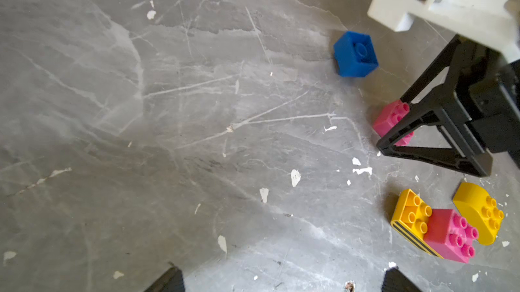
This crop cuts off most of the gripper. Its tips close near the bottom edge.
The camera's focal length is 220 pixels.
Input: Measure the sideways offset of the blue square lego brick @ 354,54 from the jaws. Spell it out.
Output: right seven centimetres
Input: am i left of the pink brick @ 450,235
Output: yep
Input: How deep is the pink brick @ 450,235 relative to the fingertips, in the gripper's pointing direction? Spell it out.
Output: seven centimetres
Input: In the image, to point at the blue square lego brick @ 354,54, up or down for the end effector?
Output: up
